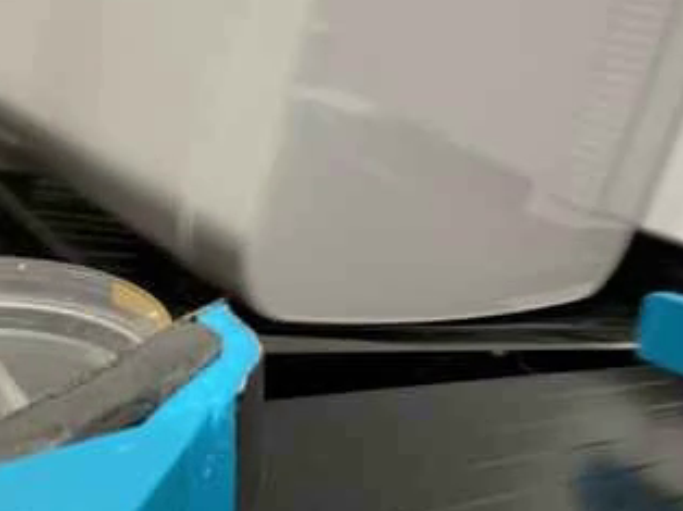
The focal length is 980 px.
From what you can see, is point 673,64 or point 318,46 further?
point 673,64

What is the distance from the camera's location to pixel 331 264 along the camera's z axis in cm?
32.6

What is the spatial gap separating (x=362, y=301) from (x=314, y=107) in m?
0.083

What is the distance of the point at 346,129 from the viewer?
1.012 feet

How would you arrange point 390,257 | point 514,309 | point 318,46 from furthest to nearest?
point 514,309, point 390,257, point 318,46

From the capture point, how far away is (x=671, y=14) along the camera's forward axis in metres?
0.447

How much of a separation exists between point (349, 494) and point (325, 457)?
1.4 centimetres

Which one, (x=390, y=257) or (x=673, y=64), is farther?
(x=673, y=64)

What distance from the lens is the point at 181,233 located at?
0.322m

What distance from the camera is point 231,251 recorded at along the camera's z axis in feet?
0.995

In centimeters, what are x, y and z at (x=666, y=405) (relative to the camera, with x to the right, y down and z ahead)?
(9.9, 4.6, 31.8)

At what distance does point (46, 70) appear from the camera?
1.286 ft

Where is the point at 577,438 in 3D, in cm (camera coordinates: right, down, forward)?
(6.3, 4.9, 27.8)

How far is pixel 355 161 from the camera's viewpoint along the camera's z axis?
316mm

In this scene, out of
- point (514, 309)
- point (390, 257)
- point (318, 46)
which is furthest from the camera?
point (514, 309)

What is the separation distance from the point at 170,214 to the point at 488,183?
12.8 cm

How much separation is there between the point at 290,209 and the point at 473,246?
11.4 centimetres

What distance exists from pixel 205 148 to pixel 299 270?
0.049m

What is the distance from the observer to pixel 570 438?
27.7 centimetres

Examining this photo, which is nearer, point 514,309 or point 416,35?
point 416,35

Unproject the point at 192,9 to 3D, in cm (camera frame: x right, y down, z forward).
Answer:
(-4.8, -8.0, 31.3)

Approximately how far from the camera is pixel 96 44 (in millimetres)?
360

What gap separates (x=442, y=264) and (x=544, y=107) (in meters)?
0.076
